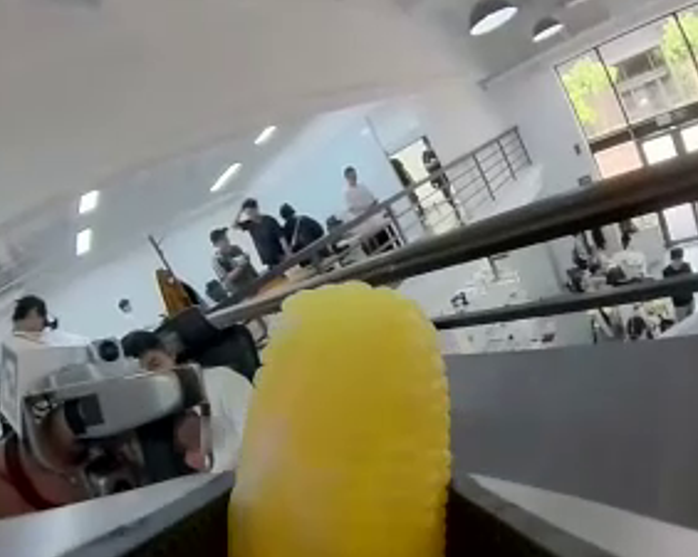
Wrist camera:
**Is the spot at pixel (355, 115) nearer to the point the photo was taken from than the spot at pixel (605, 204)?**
No

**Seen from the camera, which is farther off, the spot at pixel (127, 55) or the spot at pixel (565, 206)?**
spot at pixel (127, 55)

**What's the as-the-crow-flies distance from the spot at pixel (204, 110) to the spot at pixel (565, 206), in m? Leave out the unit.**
2.79

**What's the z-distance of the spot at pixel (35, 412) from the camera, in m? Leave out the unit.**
0.21

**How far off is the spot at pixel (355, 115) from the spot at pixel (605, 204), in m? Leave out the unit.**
4.61

